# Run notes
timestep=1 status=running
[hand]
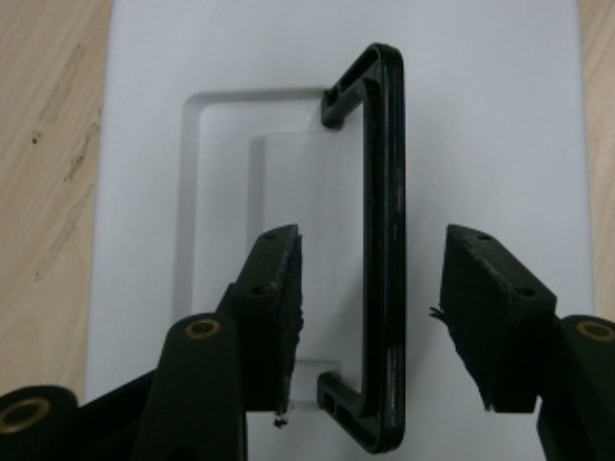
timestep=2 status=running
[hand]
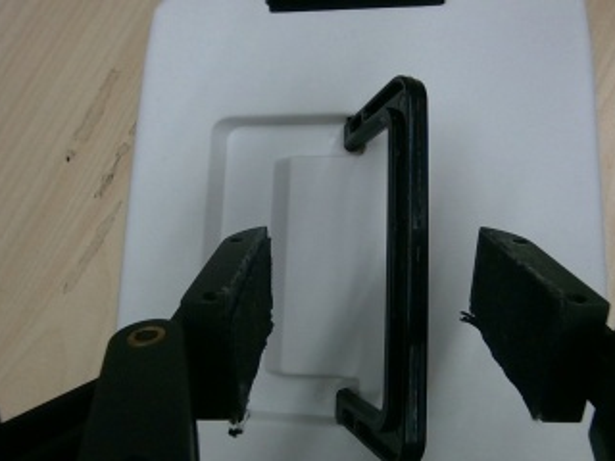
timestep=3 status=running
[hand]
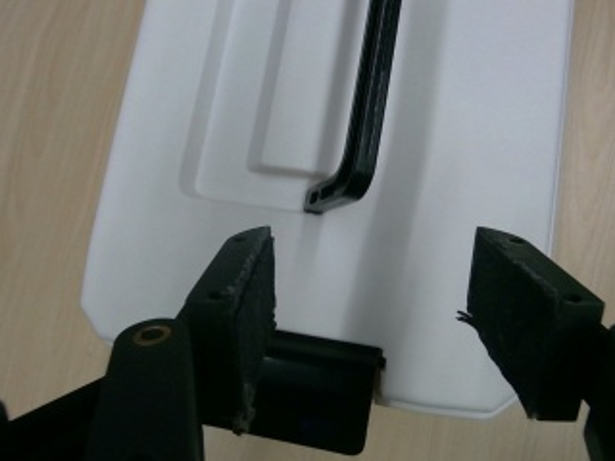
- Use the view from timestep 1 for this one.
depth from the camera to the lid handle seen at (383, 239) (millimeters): 86
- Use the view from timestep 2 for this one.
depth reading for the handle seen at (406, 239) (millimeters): 90
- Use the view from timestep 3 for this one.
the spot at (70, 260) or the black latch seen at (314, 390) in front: black latch seen at (314, 390)
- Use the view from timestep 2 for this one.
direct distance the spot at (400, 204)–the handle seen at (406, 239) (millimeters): 8
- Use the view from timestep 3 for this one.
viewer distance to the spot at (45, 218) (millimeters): 344
